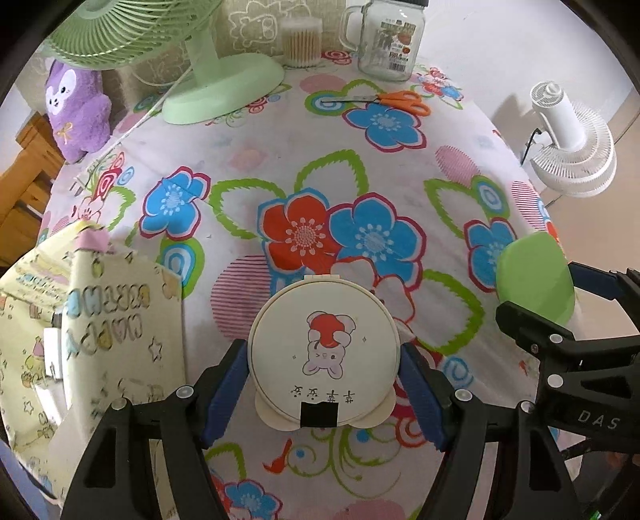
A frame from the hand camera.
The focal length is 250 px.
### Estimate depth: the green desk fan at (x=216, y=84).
210mm

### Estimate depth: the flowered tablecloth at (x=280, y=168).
190mm

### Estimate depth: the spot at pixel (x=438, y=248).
171mm

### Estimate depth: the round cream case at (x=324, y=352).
111mm

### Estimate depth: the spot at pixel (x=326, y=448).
132mm

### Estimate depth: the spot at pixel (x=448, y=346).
150mm

